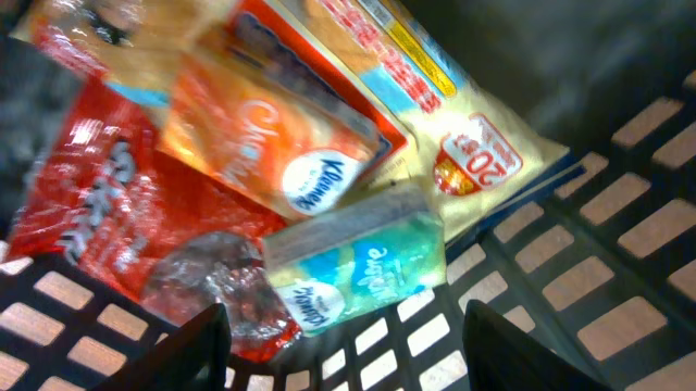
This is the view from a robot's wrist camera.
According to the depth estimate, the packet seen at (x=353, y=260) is 13.7 cm from the camera.
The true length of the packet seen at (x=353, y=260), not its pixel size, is 6.9 cm.
